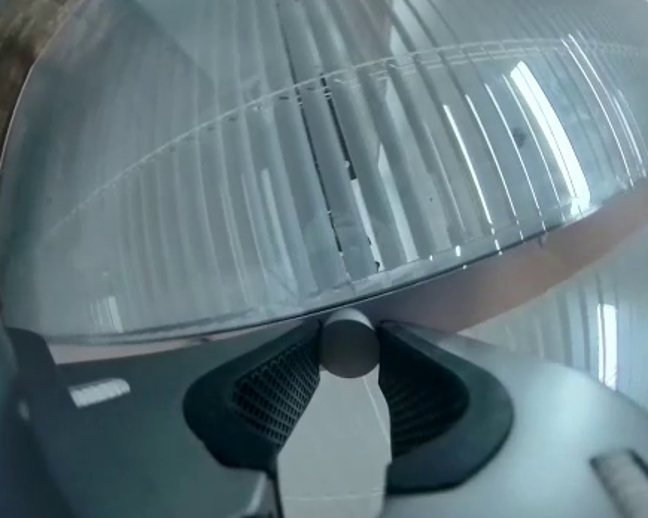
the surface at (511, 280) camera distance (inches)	3.9
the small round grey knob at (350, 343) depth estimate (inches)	4.3
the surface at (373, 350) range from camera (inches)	4.2
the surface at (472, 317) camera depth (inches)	4.1
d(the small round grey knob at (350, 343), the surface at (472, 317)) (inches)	2.6
